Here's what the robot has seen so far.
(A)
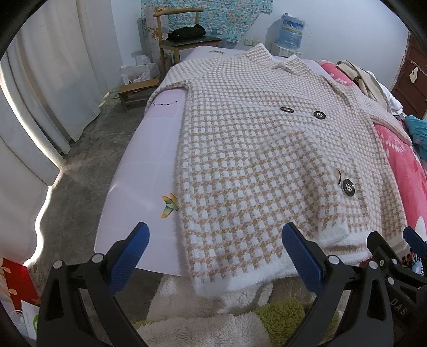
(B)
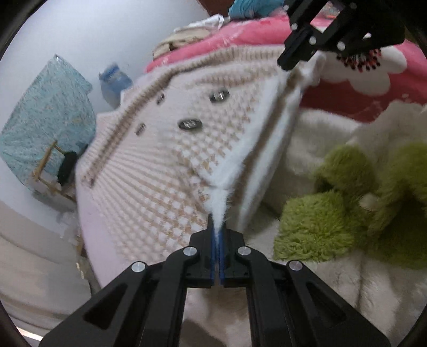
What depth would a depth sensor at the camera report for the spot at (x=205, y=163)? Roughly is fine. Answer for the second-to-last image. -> approx. 19 cm
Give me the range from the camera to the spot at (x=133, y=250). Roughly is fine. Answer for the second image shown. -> approx. 15 cm
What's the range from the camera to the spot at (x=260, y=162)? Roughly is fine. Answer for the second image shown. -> approx. 12 cm
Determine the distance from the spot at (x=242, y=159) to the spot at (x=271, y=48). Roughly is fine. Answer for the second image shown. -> approx. 24 cm
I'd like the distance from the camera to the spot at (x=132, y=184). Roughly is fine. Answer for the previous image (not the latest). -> approx. 20 cm
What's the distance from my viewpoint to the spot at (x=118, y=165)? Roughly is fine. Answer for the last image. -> approx. 25 cm
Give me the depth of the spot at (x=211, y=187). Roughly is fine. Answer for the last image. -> approx. 12 cm
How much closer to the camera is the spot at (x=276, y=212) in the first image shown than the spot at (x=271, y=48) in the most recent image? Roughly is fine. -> 4 cm
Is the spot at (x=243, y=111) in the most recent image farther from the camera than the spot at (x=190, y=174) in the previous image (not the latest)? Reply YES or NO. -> NO
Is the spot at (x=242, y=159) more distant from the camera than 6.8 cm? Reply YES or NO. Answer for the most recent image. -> YES
